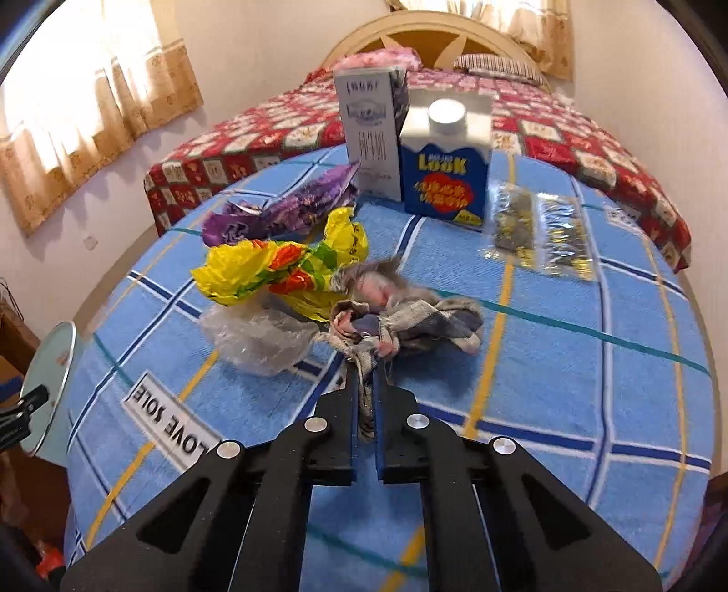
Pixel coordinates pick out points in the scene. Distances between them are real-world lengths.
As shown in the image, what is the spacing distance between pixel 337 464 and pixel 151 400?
164 mm

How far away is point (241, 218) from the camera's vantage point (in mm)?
216

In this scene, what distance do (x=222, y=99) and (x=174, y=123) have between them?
0.518 meters

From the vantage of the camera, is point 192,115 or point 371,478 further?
point 192,115

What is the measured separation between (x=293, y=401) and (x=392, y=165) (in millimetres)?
206

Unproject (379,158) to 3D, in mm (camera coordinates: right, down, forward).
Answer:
(18, -127, 232)

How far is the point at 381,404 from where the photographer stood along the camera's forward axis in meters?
0.088

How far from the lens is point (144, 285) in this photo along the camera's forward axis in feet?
0.726

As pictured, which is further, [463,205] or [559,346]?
[463,205]

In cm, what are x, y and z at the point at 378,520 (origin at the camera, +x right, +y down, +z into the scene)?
(0.8, 10.0, 9.8)

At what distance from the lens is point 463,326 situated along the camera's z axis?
0.431ft

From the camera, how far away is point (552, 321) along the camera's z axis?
149 millimetres

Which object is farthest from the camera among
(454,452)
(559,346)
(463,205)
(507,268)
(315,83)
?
(315,83)

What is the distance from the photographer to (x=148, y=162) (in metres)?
1.326

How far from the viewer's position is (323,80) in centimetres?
148.0

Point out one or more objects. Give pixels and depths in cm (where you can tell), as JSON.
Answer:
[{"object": "clear plastic bag", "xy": [260, 339]}, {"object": "blue carton", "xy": [444, 178], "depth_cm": 20.8}, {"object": "yellow wrapper", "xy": [278, 269], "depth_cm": 14.5}, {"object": "blue checked cover", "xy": [569, 364], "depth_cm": 12.8}, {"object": "purple wrapper", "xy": [282, 212], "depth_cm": 21.2}, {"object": "crumpled plaid cloth", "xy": [410, 319], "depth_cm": 13.3}]

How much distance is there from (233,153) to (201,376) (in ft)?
2.022

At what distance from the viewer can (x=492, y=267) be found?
0.609 feet
